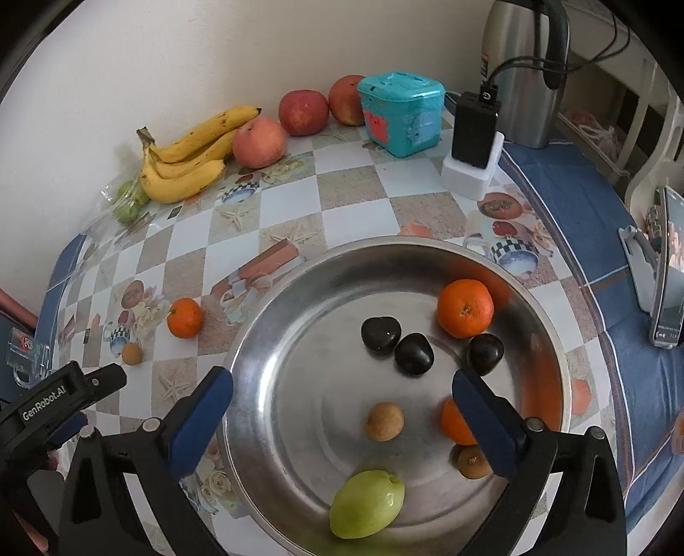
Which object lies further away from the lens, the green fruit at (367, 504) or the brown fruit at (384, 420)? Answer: It's the brown fruit.
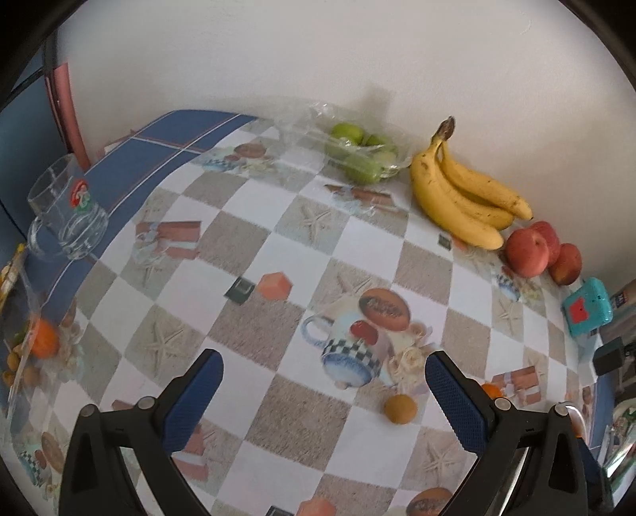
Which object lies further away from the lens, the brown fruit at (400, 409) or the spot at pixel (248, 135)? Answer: It's the spot at pixel (248, 135).
